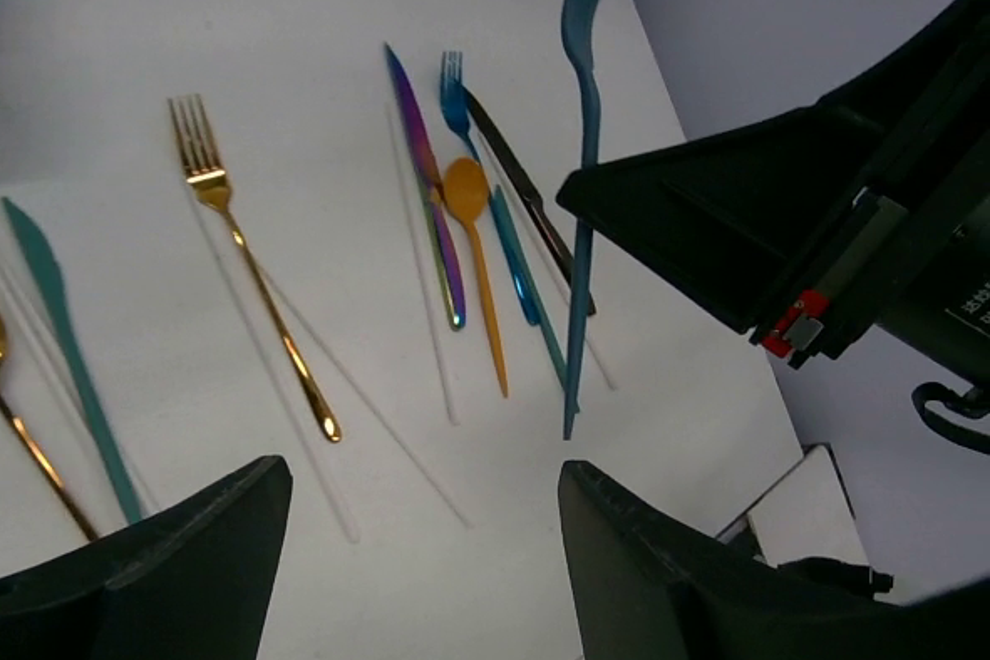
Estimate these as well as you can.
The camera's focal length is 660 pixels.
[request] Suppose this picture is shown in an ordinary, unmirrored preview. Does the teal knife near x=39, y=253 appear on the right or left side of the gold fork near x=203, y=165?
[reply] Left.
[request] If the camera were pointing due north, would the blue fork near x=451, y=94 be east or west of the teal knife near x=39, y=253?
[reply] East.
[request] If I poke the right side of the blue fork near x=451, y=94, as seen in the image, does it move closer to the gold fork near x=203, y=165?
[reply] Yes.
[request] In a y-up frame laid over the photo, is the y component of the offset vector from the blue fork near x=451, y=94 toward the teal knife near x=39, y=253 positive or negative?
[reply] Negative.
